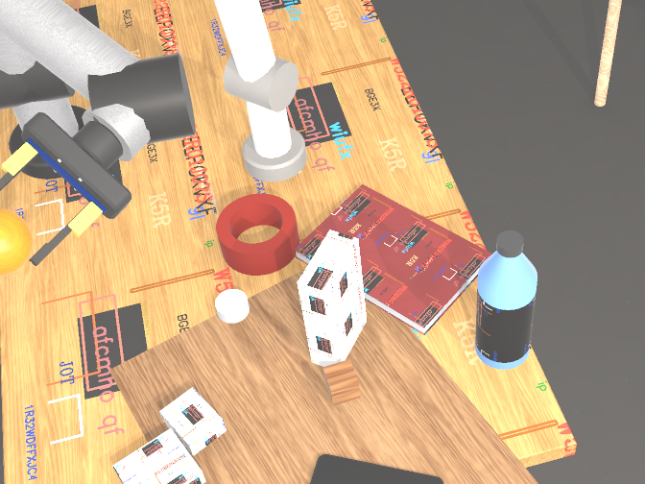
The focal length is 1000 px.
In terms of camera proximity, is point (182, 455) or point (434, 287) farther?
point (434, 287)

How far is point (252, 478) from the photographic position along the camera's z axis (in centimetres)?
119.0

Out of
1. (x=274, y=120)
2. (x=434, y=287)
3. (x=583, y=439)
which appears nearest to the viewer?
(x=434, y=287)

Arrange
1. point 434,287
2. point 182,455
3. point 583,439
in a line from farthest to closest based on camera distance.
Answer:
point 583,439 → point 434,287 → point 182,455

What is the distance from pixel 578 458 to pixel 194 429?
97.7cm

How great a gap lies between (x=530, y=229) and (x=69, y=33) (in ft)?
4.36

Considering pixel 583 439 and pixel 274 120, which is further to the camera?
pixel 583 439

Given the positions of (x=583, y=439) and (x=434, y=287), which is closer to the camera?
(x=434, y=287)

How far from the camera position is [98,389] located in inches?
50.99

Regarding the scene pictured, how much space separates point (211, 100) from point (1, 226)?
22.21 inches

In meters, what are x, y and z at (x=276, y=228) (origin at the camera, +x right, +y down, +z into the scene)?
(-0.066, -0.020, 1.449)

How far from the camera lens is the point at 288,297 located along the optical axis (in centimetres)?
136.3

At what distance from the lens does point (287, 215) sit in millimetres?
1397

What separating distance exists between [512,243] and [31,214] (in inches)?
30.19

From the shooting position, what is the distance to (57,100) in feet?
4.92

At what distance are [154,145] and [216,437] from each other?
1.810 feet

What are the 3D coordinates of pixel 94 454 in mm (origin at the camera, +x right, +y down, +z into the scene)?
(-282, 263, 1233)

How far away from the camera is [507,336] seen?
1202 millimetres

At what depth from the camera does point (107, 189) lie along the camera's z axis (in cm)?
123.2

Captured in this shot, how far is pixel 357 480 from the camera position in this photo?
116.7 cm

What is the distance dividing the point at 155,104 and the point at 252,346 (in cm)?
33.8

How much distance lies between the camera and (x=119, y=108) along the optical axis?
124.9 cm

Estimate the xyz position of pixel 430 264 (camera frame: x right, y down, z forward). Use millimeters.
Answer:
(147, 31, 1356)
